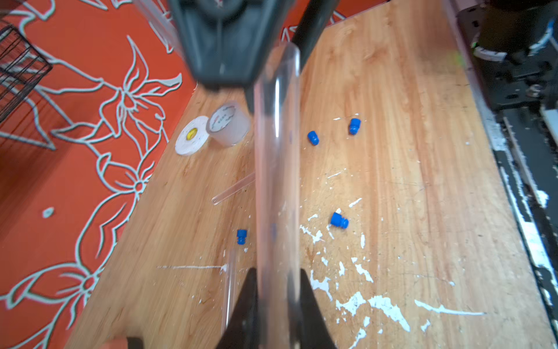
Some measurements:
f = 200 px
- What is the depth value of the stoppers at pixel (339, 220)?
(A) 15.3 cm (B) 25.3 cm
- B
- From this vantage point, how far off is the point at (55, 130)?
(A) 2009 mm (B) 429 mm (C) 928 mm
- B
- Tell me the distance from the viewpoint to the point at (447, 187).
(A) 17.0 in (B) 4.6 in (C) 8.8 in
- C
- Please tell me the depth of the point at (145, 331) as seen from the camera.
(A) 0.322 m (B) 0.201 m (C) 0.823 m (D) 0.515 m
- A
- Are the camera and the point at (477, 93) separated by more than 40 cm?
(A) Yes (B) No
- B
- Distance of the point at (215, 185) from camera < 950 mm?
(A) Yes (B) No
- A
